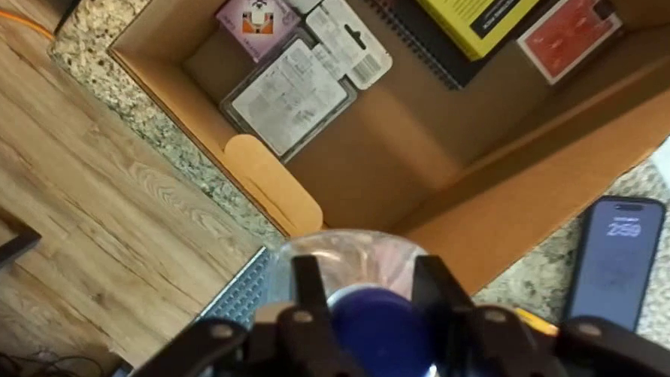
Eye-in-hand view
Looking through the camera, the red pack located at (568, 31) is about 23.2 inches away.
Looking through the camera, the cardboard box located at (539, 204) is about 17.7 inches away.
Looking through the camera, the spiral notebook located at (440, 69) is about 23.9 inches away.
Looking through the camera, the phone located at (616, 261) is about 21.2 inches away.
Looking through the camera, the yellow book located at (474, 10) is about 22.1 inches away.
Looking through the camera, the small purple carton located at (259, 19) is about 21.6 inches away.
